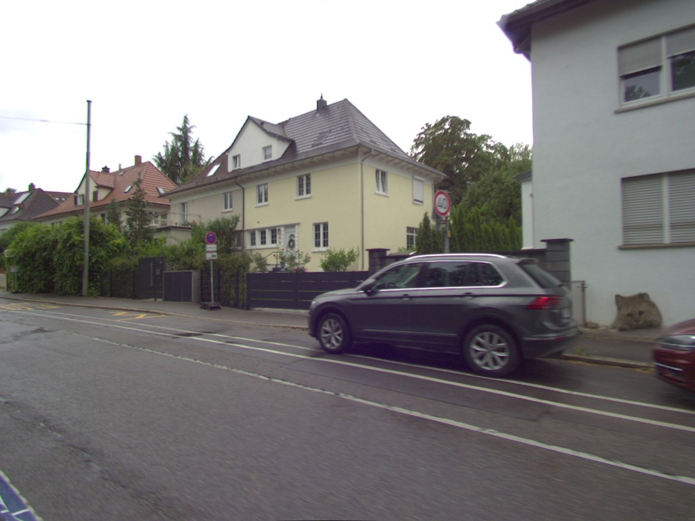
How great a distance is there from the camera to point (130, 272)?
19558mm

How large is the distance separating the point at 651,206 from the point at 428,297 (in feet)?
21.2

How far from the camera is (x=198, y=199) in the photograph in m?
31.3

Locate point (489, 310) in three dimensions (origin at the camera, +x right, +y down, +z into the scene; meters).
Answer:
(1.89, 0.64, 5.85)

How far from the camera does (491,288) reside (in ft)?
19.6

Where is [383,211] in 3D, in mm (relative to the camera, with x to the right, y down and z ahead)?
(1954, -2613, 23923)

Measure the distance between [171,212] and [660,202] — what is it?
31848mm

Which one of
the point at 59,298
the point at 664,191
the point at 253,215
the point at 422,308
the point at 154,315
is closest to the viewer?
the point at 422,308

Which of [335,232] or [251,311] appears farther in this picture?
[335,232]

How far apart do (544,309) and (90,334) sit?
9.52 m

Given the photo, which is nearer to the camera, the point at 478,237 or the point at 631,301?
the point at 631,301

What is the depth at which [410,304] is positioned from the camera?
21.4 ft

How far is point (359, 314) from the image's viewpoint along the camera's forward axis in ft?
23.2

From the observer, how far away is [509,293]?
585 cm

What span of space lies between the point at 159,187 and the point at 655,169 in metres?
41.1

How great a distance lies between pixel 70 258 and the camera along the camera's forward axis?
20.4 metres

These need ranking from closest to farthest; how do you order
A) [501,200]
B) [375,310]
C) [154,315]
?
1. [375,310]
2. [154,315]
3. [501,200]

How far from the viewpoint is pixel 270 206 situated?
86.2 feet

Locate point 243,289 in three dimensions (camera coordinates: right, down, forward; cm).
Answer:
(-369, 101, 1529)

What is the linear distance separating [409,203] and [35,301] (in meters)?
20.2

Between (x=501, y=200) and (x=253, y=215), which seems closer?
(x=501, y=200)

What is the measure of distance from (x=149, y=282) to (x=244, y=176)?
36.0 ft

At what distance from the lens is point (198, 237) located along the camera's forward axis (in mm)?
25367
